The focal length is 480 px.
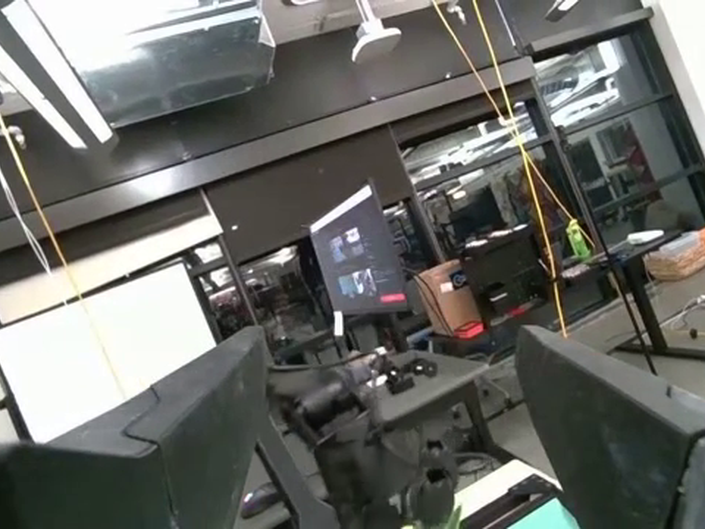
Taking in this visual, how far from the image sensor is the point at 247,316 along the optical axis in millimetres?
3496

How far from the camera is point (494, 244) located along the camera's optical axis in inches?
96.97

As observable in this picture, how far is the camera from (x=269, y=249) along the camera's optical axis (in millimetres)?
3541

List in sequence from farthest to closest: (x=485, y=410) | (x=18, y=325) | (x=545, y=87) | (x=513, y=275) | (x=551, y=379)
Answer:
(x=545, y=87), (x=485, y=410), (x=18, y=325), (x=513, y=275), (x=551, y=379)

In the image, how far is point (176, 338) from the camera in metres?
3.141

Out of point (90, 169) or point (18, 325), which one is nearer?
point (18, 325)

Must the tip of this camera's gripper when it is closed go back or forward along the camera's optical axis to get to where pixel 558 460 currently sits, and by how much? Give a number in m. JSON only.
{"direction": "back", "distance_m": 0.020}

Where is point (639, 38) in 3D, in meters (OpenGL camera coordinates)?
(2.973, 2.337, -4.869)

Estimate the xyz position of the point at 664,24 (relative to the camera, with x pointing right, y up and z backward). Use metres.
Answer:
(3.142, 2.420, -4.728)

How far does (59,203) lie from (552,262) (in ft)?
10.463

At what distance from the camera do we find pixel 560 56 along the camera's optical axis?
466.0cm

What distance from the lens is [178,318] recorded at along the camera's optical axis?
10.366 ft

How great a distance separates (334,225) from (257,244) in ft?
7.376

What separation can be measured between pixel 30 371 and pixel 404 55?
11.394 ft

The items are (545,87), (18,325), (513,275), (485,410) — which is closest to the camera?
(513,275)

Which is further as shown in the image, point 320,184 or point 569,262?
point 320,184

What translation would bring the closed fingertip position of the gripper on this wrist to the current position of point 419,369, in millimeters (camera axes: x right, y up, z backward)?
(165, -259, -1153)

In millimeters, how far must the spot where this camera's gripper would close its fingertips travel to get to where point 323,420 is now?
416

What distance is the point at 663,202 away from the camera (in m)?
4.788

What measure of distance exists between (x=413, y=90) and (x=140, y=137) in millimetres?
2124

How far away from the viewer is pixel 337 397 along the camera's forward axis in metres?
0.513

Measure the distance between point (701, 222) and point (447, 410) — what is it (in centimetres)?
510.0

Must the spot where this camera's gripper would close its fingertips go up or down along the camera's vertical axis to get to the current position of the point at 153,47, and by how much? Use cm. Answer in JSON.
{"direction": "up", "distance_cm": 118.6}

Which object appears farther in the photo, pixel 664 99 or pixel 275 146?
pixel 664 99

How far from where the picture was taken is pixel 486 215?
398.3 centimetres

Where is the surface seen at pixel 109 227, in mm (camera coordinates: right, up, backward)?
(-1715, 265, -3371)

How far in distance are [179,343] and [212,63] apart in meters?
1.770
